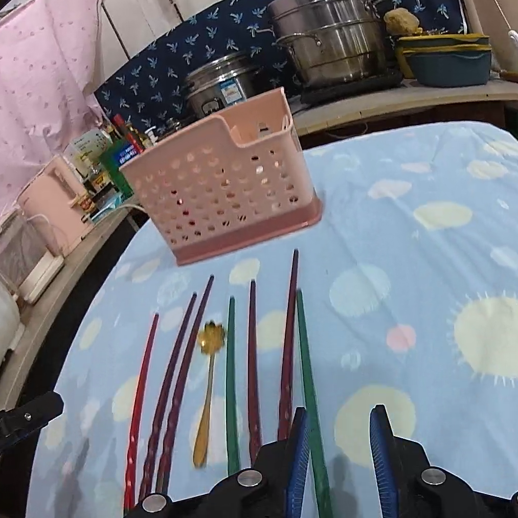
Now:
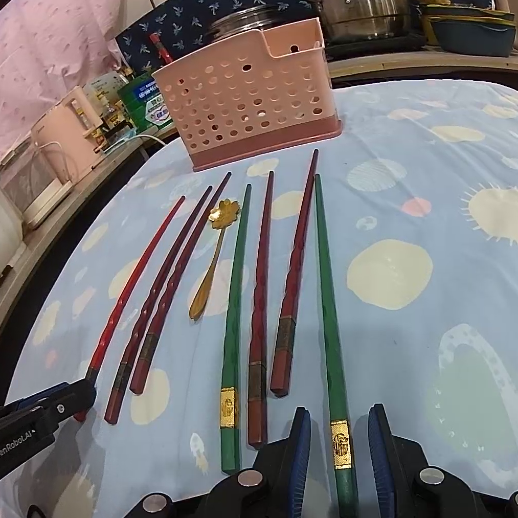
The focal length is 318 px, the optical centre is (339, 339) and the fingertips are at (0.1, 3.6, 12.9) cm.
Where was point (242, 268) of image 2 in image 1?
[235, 412]
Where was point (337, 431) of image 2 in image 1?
out of view
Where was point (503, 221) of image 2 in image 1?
[489, 349]
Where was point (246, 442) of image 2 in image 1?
out of view
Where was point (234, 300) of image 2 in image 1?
[233, 452]
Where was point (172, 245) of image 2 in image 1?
[165, 371]
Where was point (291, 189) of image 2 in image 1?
[273, 308]
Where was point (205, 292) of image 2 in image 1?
[204, 437]
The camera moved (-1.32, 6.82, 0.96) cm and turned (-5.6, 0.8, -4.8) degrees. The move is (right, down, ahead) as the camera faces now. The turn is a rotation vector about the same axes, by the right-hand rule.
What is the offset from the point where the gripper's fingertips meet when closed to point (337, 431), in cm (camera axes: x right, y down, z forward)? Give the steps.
In image 1: out of view, so can't triangulate
Depth: about 12.2 cm
Right of the camera: about -0.1 cm
Down from the camera: about 3.7 cm
From the fingertips = (right, down, depth) - fingertips = (-0.1, 3.7, 12.2) - (0.1, 3.6, 12.9) = (-0.2, 0.1, -0.7) cm
Between the fingers? yes
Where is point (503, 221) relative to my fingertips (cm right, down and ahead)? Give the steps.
In image 1: (489, 349)
Lens distortion: too large to triangulate
Depth: about 16.8 cm
Right of the camera: about 10.2 cm
Down from the camera: about -7.3 cm
From the fingertips = (right, down, depth) - fingertips = (10.2, -7.3, 16.8) - (0.1, 3.6, 12.9) = (10.1, -10.9, 3.9) cm
Between the fingers? no
